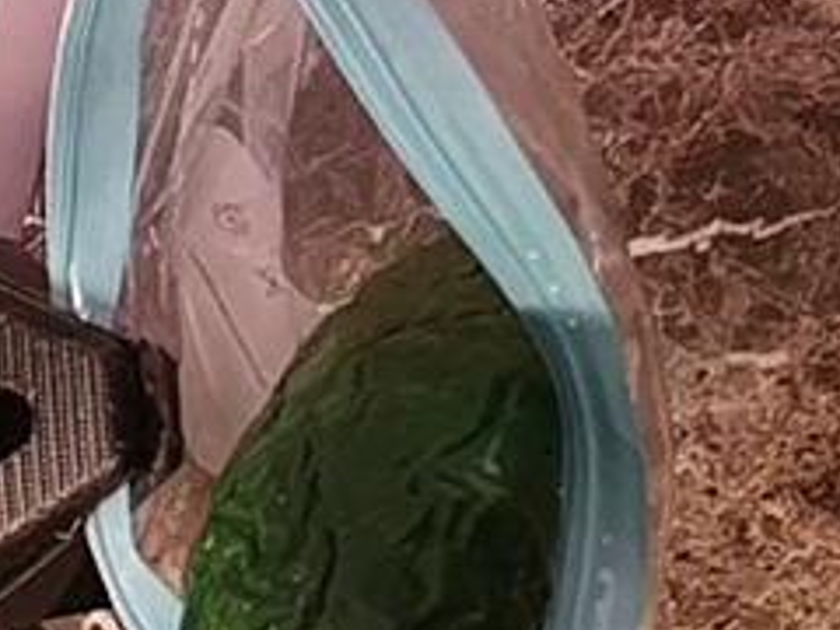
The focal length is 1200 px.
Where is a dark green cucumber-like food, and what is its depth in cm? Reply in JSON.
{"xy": [369, 575], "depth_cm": 10.9}
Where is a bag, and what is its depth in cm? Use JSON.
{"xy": [218, 208], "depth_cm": 14.2}
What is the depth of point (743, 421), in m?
0.279
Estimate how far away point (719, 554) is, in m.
0.276
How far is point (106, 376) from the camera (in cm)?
13.3
